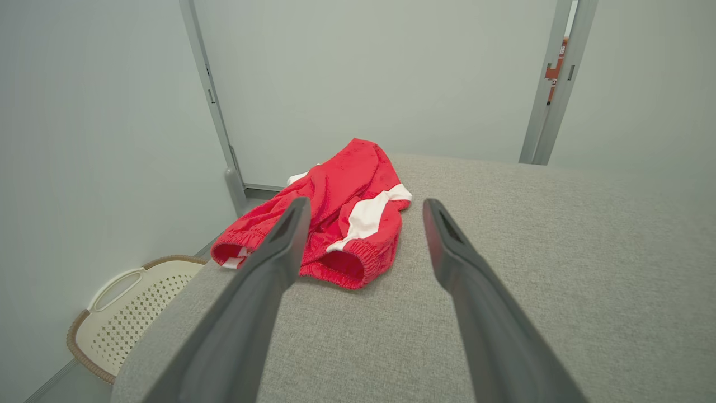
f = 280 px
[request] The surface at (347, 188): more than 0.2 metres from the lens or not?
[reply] yes
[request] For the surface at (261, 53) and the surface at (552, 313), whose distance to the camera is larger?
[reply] the surface at (261, 53)
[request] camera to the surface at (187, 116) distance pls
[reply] around 0.642 metres
